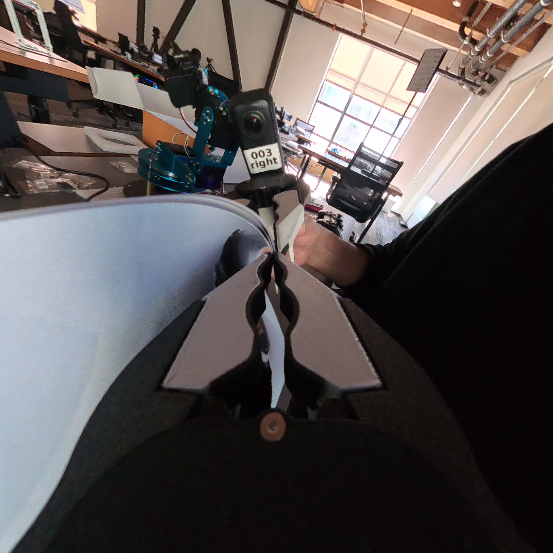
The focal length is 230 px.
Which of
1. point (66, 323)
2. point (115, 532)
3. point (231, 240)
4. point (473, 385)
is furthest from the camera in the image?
point (473, 385)

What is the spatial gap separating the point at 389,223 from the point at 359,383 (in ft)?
18.028

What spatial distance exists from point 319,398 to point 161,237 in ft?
0.323

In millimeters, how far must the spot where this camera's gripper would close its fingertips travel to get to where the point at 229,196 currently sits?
139

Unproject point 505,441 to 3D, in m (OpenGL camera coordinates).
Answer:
(0.173, -0.125, -0.175)

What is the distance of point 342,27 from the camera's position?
4.949 m

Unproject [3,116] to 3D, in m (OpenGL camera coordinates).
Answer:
(-0.518, 0.303, -0.440)

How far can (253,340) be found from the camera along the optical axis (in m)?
0.077

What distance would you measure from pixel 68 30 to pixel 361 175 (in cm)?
338.3

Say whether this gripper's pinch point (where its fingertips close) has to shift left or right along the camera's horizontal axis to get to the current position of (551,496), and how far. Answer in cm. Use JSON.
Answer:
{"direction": "right", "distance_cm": 17.8}

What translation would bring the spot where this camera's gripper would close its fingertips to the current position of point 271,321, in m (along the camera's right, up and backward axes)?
(-0.004, -0.054, -0.055)

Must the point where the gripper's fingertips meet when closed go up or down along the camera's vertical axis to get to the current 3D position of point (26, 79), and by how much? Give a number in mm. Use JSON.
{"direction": "up", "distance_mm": 770}

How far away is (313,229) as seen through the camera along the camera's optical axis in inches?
12.36

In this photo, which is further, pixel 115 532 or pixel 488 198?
pixel 488 198

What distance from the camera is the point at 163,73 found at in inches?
12.81

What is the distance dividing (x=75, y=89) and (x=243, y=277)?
458.8cm

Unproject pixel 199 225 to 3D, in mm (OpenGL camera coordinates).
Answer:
(-41, 27, -123)

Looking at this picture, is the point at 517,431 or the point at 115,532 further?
the point at 517,431

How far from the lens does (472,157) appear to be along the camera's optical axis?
3.830 m

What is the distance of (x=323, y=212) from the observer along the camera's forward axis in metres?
0.695

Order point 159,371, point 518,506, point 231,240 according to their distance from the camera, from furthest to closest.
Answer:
point 518,506
point 231,240
point 159,371

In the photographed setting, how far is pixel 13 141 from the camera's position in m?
0.436

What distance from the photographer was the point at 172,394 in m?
0.062

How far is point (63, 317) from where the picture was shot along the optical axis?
91mm

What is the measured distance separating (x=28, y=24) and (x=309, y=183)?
429.6cm

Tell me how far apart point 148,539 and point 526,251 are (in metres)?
0.310

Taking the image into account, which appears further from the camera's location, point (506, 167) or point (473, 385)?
point (506, 167)
